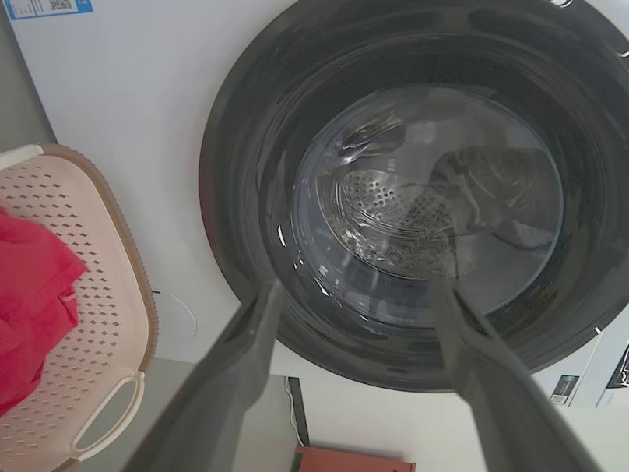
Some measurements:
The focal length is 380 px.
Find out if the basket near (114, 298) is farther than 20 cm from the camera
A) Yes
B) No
A
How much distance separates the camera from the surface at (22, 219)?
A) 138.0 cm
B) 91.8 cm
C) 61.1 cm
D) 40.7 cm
D
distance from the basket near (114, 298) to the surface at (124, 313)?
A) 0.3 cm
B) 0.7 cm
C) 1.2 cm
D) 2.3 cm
D
